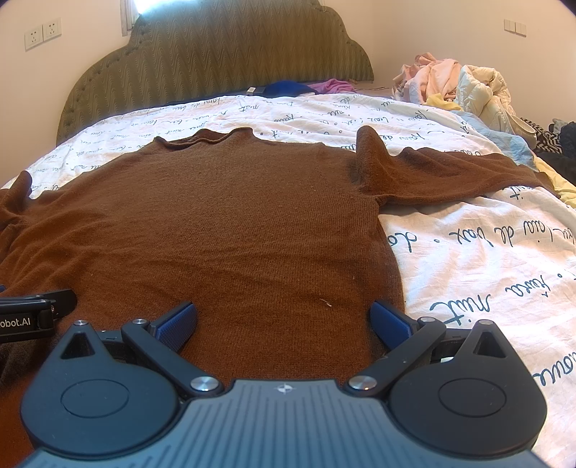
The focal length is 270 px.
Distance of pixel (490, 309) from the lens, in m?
0.120 m
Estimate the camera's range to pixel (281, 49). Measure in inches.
45.0 in
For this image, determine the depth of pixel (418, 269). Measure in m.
0.154 m
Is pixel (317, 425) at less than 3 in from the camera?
Yes
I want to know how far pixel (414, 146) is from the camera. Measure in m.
0.314 m
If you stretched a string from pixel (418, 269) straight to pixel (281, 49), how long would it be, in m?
1.437 m
